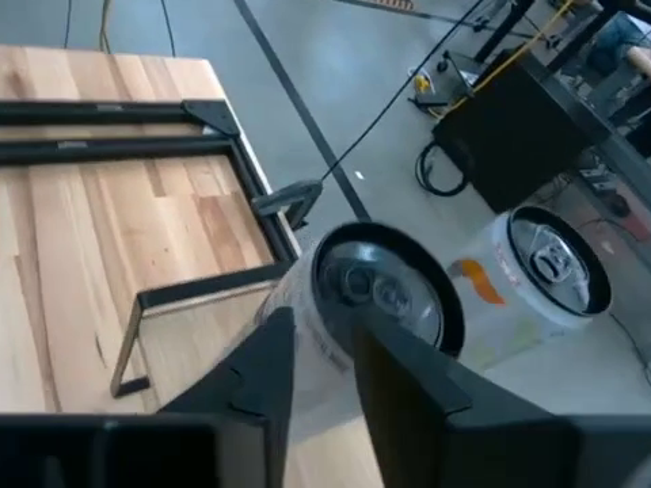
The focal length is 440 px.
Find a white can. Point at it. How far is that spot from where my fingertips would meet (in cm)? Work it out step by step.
Where the fingertips would meet: at (327, 321), depth ≈ 10.9 cm
White can: at (528, 275), depth ≈ 17.1 cm
Forward = object depth − fingertip depth = 17.1 − 10.9 = 6.2 cm
Right of the fingertips ≈ 8.5 cm
Down from the fingertips ≈ -0.7 cm
Total distance = √(forward² + right² + down²) = √(6.2² + 8.5² + (-0.7)²) = 10.5 cm
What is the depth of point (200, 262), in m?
0.46
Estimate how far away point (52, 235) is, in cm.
41.6
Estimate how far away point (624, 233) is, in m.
2.21
